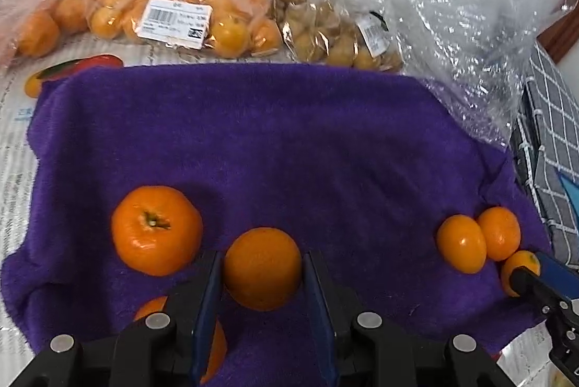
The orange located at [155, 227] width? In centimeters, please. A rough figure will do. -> Around 4 cm, I'd say.
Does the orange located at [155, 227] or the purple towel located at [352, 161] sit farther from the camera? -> That would be the purple towel.
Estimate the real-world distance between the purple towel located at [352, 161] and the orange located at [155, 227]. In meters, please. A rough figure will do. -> Looks like 0.14 m.
